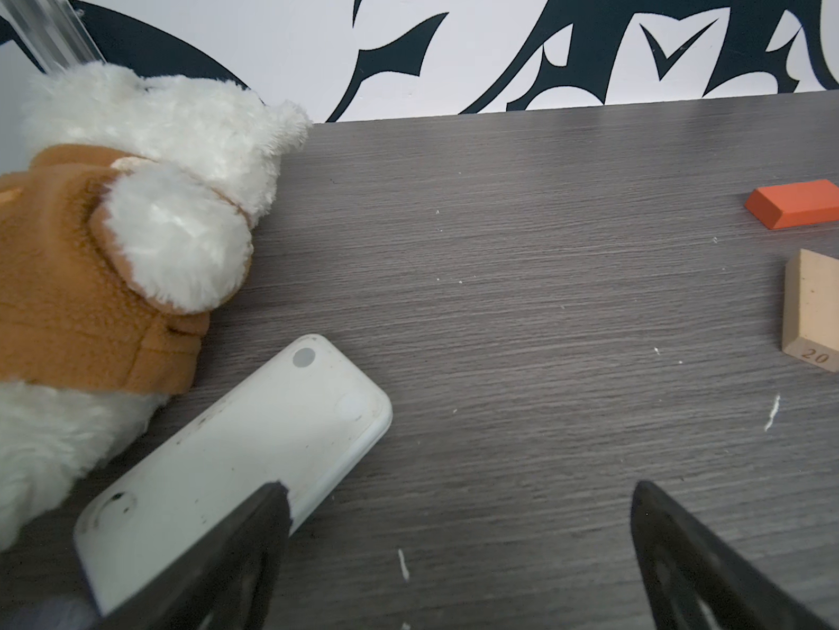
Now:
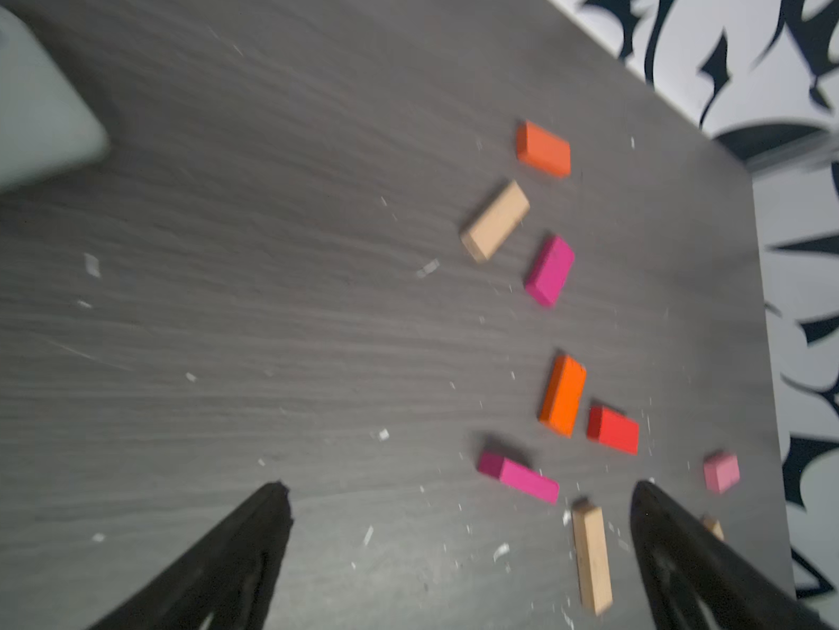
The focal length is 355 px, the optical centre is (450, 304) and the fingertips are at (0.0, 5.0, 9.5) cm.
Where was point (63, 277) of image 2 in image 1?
[381, 593]
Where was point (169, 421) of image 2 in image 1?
out of view
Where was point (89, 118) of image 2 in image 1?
[379, 395]
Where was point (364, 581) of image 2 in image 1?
out of view
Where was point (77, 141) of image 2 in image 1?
[372, 419]
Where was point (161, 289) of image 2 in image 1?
[475, 571]
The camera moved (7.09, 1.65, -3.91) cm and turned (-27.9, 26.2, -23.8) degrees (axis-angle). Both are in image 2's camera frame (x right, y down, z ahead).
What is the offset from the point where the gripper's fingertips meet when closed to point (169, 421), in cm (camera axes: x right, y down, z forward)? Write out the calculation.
Match in image 1: out of view, so can't triangulate
Estimated depth ≈ 18.2 cm
Right of the camera ≈ -14.5 cm
Down from the camera ≈ 5.7 cm
From the fingertips = (right, down, depth) − fingertips = (-14.5, 5.7, 18.2) − (0.0, 5.0, 9.5) = (-14.5, 0.7, 8.7) cm
Between the fingers? no
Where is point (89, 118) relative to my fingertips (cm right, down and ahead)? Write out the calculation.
Match in image 1: (379, 395)
Lens distortion: small
Corrected for the turn = (379, 395) rotated by (27.9, -26.2, 23.8) degrees = (174, 132)
Disparity in x = 174 − 89 = 85 px
Pixels from centre = 174 − 450 = -276 px
Depth = (focal length × move right − pixels from centre × move ahead) / disparity = (355 × 7.09 − (-276) × (-3.91)) / 85 = (2516.95 − 1079.16) / 85 = 1437.79 / 85 = 16.9 cm
Right of the camera ≈ -17.3 cm
Down from the camera ≈ -8.3 cm
From the fingertips = (right, down, depth) − fingertips = (-17.3, -8.3, 16.9) − (0.0, 5.0, 9.5) = (-17.3, -13.3, 7.4) cm
Between the fingers? no
